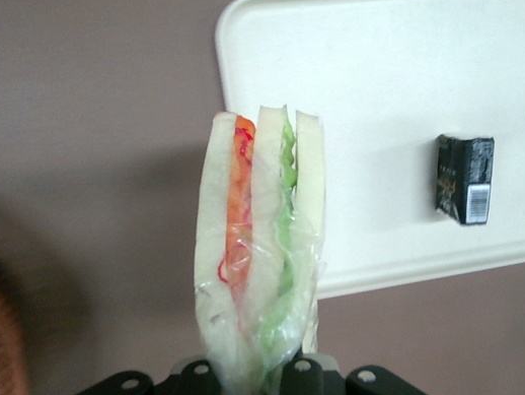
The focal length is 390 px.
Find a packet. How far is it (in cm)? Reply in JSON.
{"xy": [464, 179], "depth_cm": 32.2}
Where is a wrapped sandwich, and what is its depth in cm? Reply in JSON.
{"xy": [256, 251], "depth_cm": 12.9}
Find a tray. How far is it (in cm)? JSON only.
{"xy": [394, 69], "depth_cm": 34.7}
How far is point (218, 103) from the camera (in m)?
0.334
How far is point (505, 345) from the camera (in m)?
0.437
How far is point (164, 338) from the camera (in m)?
0.378
